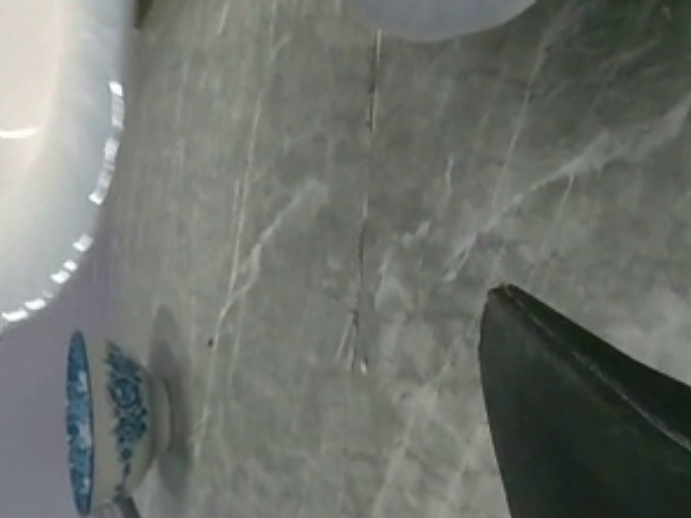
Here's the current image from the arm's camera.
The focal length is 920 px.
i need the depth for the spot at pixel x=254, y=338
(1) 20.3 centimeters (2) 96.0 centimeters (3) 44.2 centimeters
3
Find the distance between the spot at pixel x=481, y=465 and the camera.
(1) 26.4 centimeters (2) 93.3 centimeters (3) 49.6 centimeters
1
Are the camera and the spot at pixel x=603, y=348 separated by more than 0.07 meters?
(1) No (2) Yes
2
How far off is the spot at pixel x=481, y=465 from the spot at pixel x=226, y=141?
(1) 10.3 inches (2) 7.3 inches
1
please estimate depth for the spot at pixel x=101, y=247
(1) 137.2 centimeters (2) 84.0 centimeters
2
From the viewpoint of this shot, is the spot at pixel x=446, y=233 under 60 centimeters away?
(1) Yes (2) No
1
